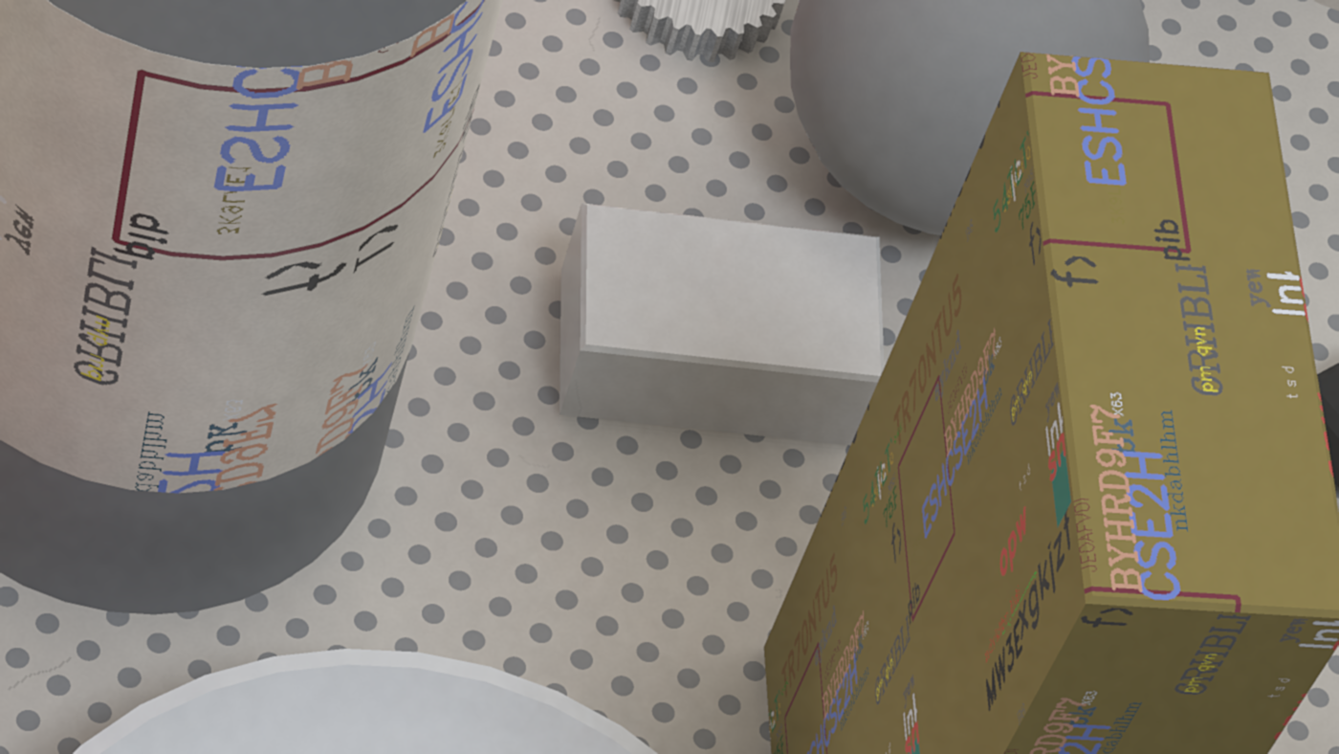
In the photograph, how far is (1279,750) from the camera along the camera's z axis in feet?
2.493

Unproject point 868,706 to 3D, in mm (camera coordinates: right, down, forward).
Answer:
(31, 52, 671)

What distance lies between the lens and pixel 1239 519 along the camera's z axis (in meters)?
0.571

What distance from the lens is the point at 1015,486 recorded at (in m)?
0.596

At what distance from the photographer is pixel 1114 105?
1.988 ft

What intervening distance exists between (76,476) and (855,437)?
12.7 cm

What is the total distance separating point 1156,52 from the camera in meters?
0.845

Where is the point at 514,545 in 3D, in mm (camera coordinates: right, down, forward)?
(-27, 30, 752)

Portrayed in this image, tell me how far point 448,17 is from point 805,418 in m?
0.174

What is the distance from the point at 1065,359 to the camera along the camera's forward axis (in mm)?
580

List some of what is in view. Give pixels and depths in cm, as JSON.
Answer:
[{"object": "block", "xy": [719, 324], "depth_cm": 75.9}]

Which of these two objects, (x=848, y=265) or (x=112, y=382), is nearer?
(x=112, y=382)

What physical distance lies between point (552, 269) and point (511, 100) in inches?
1.53

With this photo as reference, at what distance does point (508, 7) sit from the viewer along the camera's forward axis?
81.9 centimetres

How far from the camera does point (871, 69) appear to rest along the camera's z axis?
764 mm

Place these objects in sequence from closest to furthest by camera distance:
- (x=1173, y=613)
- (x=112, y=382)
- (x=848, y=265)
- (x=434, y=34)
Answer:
(x=1173, y=613)
(x=434, y=34)
(x=112, y=382)
(x=848, y=265)

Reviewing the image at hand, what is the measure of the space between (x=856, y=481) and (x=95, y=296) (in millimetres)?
127

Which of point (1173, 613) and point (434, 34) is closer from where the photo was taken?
point (1173, 613)
